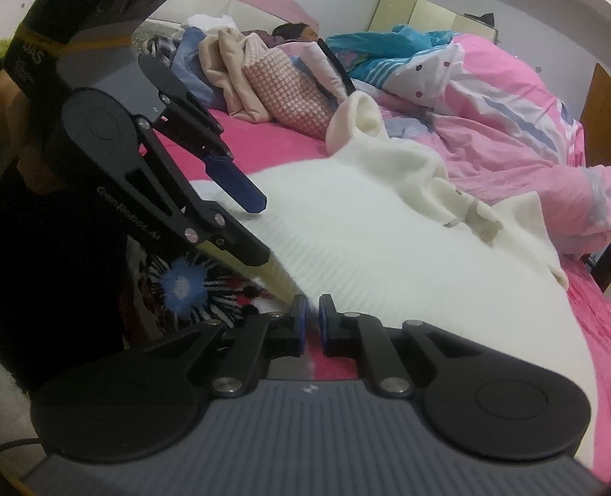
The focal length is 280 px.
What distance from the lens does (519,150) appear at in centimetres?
59.2

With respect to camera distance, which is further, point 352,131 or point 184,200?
point 352,131

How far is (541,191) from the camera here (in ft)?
1.668

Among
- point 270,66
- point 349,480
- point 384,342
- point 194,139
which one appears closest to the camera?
point 349,480

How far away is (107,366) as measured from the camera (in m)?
0.054

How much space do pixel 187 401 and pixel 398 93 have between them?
0.923m

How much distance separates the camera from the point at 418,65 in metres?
0.715

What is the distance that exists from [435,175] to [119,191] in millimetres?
446

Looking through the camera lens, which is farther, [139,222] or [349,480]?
[139,222]

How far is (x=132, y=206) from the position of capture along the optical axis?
0.334 feet

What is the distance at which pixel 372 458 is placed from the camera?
3.7cm

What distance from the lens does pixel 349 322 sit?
97mm

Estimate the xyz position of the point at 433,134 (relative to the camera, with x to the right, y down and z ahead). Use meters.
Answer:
(0.364, -0.318, 0.743)

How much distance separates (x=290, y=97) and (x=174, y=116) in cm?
49.7

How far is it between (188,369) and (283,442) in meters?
0.033

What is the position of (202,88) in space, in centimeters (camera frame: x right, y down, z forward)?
(-24.6, -34.9, 54.3)

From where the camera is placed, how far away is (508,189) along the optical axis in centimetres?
55.3

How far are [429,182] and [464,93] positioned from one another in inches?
19.26

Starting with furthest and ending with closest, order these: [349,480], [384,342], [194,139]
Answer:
1. [194,139]
2. [384,342]
3. [349,480]

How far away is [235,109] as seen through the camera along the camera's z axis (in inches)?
22.43

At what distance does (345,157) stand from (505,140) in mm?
526

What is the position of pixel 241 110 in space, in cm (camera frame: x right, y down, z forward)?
(-15.7, -29.7, 58.0)

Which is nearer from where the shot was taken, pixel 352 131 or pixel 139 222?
pixel 139 222
